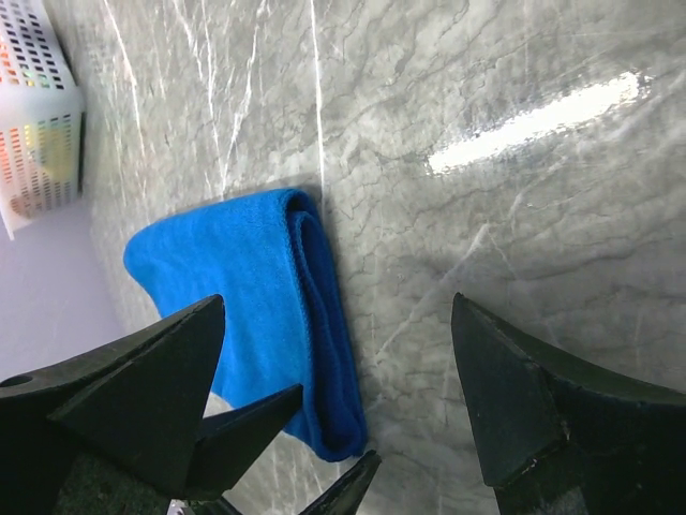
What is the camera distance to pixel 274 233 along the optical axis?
19.8 cm

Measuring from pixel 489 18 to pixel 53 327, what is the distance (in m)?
0.837

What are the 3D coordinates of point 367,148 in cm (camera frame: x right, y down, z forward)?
(0.6, -4.2, 16.4)

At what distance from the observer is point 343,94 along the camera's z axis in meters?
0.166

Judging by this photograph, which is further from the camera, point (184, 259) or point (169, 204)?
point (169, 204)

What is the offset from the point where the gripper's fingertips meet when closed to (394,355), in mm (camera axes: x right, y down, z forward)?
(24, 26, 36)

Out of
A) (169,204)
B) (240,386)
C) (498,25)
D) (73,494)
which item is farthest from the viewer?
(169,204)

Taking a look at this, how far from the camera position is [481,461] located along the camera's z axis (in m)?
0.115

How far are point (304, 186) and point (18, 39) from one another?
1.534 feet

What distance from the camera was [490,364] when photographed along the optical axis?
0.108 metres

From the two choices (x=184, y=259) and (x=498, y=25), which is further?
(x=184, y=259)

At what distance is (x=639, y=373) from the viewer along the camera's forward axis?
0.363 ft

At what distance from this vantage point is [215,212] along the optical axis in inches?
9.68

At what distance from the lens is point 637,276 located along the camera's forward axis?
0.105m

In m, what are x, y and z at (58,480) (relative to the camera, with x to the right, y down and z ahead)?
(-0.048, 0.037, 0.068)

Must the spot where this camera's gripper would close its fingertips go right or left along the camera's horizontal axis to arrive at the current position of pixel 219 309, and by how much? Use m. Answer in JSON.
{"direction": "left", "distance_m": 0.040}

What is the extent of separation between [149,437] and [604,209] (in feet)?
0.403

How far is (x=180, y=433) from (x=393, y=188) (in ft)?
0.350

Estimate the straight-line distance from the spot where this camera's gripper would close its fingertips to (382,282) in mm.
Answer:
35

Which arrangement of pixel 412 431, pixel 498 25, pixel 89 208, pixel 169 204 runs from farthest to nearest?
pixel 89 208 > pixel 169 204 > pixel 412 431 > pixel 498 25

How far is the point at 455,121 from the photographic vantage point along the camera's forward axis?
132 mm

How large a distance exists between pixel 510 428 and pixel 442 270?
67 millimetres

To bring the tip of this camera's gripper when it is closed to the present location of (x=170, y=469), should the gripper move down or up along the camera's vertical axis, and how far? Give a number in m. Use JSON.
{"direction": "down", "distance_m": 0.036}

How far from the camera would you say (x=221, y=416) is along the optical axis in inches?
8.41

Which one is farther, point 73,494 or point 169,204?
point 169,204

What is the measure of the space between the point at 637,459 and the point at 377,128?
130mm

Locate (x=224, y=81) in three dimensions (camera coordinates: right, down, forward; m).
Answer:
(-0.071, -0.097, 0.233)
